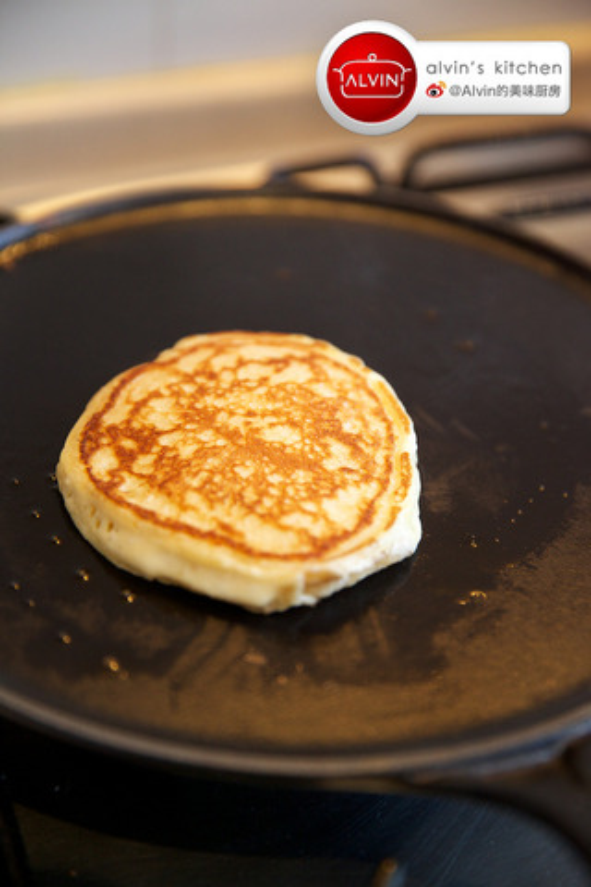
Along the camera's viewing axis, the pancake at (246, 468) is 44.9 centimetres out.
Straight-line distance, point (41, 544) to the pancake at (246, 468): 6.3 centimetres.
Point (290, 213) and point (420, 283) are 6.2 centimetres apart.
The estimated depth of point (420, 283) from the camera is 53.7 centimetres.
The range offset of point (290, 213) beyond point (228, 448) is 11.3 centimetres.
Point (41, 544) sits 43.8 centimetres from the camera.
